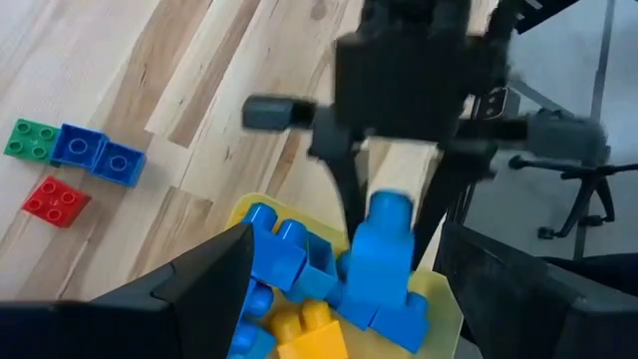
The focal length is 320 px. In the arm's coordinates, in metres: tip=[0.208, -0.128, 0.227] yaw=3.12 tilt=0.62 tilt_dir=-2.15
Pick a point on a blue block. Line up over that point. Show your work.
Blue block: at (384, 248)
Where the gripper would land: (250, 237)
Error right in the picture ≈ 0.048 m
Error up in the picture ≈ -0.006 m
Picture right, in the arm's axes = (cos(yaw), sin(yaw)) = (cos(3.12), sin(3.12)) = (-1.000, 0.022)
Picture up, in the arm's axes = (-sin(yaw), cos(yaw)) = (-0.022, -1.000)
Move = error right × picture right + error up × picture up = 0.048 × (-1.000, 0.022) + (-0.006) × (-0.022, -1.000) = (-0.048, 0.007) m
New position = tip + move = (0.208, -0.128) + (-0.048, 0.007) = (0.160, -0.121) m
Length of the move = √((-0.048)² + 0.007²) = 0.049 m
Lined up to begin with (within 0.02 m)? 0.049 ≥ 0.02, so no
